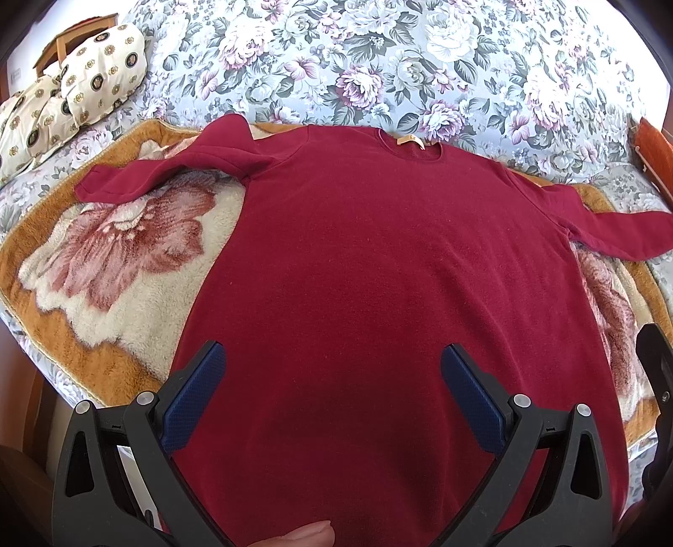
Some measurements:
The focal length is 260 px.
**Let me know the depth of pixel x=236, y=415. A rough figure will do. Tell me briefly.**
Looking through the camera, pixel x=236, y=415 is about 12cm away.

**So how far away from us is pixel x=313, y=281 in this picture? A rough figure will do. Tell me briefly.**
The camera depth at pixel x=313, y=281 is 18cm.

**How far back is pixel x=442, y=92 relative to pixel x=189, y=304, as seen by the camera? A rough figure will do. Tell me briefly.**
Pixel x=442, y=92 sits deeper in the scene than pixel x=189, y=304, by 17cm.

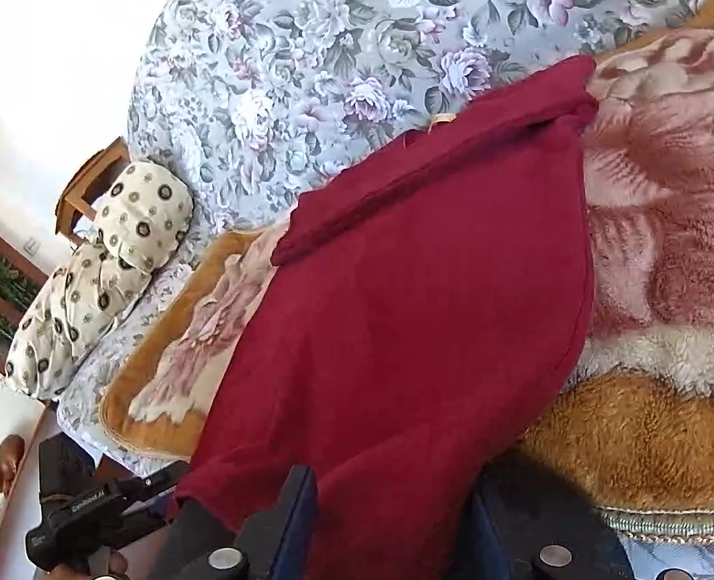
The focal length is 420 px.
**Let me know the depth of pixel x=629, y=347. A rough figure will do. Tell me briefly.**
Looking through the camera, pixel x=629, y=347 is about 14cm away.

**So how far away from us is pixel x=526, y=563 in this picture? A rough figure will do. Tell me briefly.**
The camera depth at pixel x=526, y=563 is 7cm.

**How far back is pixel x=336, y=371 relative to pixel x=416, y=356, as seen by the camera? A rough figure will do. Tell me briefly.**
Pixel x=336, y=371 sits deeper in the scene than pixel x=416, y=356, by 4cm.

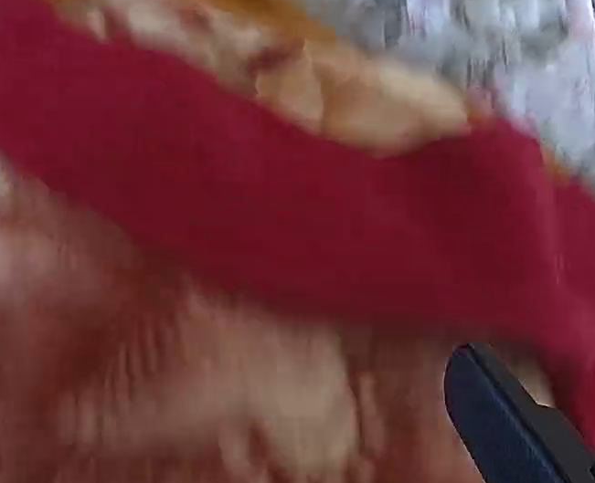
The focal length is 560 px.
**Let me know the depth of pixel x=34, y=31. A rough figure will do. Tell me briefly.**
Looking through the camera, pixel x=34, y=31 is about 22cm away.

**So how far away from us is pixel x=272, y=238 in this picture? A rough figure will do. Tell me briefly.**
The camera depth at pixel x=272, y=238 is 21cm.

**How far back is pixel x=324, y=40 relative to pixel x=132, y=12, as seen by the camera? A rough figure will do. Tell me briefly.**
Pixel x=324, y=40 sits deeper in the scene than pixel x=132, y=12, by 11cm.

